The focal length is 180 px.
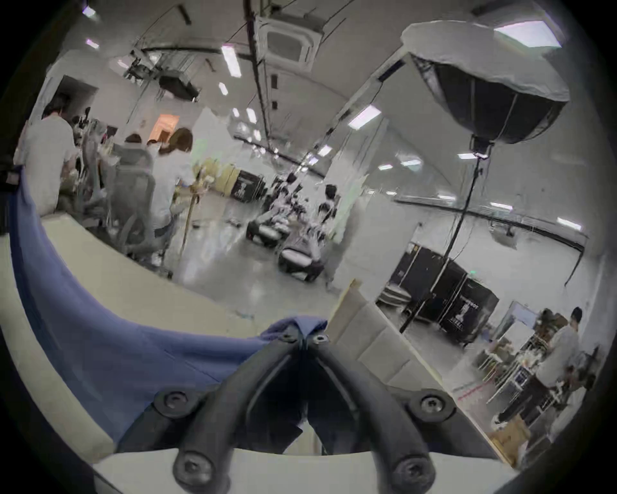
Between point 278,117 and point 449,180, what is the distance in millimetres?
7603

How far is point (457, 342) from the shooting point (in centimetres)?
298.9

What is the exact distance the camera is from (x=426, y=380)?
344 mm

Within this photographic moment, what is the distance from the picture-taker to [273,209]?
352.9 centimetres

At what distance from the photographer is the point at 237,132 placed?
6061mm

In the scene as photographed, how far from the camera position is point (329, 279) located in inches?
123.27

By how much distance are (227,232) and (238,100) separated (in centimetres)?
550.0

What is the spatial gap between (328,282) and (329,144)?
5422 millimetres

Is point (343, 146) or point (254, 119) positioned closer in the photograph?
point (343, 146)

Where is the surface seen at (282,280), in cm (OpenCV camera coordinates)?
(-37.6, 48.4, 260.9)

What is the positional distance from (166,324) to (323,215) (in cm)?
240.0

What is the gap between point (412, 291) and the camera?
140.25 inches

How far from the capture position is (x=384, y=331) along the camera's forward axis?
22.56 inches

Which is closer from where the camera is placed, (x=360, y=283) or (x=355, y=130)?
(x=360, y=283)

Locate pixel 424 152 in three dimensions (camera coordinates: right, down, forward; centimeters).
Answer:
(430.2, -349.0, 531.7)

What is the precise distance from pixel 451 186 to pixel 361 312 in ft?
28.20

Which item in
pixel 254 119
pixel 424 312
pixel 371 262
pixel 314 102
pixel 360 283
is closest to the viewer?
pixel 360 283

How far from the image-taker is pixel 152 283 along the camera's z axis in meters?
0.65

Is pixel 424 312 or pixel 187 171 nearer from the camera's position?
pixel 187 171

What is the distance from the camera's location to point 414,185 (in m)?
6.23

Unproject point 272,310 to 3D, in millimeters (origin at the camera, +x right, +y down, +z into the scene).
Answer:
(-380, 670, 1841)

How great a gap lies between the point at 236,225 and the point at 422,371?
13.838 ft

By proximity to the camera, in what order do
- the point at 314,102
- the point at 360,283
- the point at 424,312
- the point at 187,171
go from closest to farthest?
1. the point at 360,283
2. the point at 187,171
3. the point at 424,312
4. the point at 314,102
